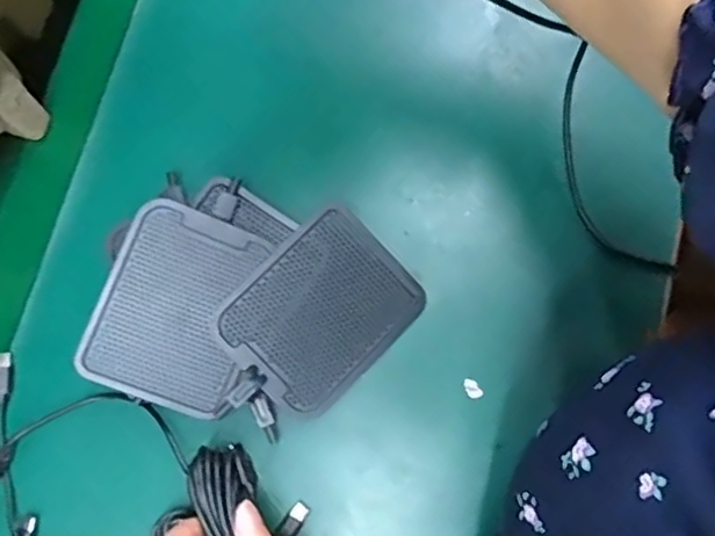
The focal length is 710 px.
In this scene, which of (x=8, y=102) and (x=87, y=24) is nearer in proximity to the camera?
(x=8, y=102)

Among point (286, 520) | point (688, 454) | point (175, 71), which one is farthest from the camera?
point (175, 71)

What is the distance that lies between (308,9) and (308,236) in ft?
0.510

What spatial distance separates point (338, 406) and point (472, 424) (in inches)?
2.89

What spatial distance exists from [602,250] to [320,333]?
0.163 metres

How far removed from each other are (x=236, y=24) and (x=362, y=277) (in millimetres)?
180

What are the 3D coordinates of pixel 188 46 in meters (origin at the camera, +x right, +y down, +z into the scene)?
(-0.104, -0.136, 0.432)

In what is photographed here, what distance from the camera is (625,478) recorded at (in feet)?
0.734

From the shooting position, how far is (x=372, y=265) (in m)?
0.391

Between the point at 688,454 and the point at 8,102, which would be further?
the point at 8,102

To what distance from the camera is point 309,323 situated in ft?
1.257

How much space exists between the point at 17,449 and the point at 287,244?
18.5 cm

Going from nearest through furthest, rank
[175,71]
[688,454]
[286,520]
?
[688,454]
[286,520]
[175,71]

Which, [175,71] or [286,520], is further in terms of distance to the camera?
[175,71]

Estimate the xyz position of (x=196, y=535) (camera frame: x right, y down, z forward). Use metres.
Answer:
(-0.076, 0.126, 0.331)

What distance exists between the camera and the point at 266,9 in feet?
1.435

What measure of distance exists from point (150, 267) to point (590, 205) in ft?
0.801

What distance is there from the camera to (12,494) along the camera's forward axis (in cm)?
37.6

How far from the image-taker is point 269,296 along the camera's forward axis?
0.378m

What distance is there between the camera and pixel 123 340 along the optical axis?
361 mm

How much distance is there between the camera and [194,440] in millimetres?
381

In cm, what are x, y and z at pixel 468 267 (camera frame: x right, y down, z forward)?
(6.4, 0.0, 40.7)

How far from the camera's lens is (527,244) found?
407 millimetres
